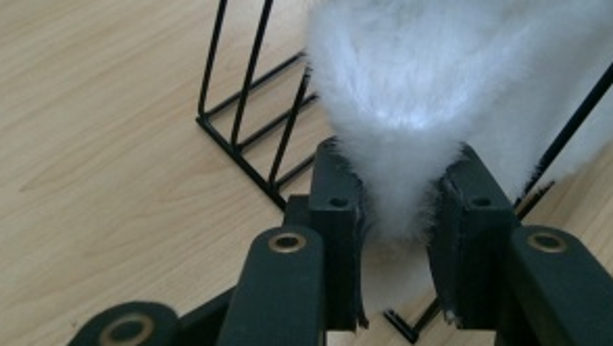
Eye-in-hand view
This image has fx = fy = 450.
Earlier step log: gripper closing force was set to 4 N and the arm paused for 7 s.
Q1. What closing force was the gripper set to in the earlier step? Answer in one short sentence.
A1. The gripper's closing force was set to 4 N.

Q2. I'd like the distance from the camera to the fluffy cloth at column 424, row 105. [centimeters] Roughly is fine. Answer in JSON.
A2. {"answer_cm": 9}

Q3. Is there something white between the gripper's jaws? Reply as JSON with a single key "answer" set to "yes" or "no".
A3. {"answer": "yes"}

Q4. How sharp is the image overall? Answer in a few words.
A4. Slightly soft and grainy

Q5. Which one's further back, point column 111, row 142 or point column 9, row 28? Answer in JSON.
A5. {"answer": "point column 9, row 28"}

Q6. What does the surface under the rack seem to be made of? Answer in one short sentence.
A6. It seems to be made of light wood or a wood-look material.

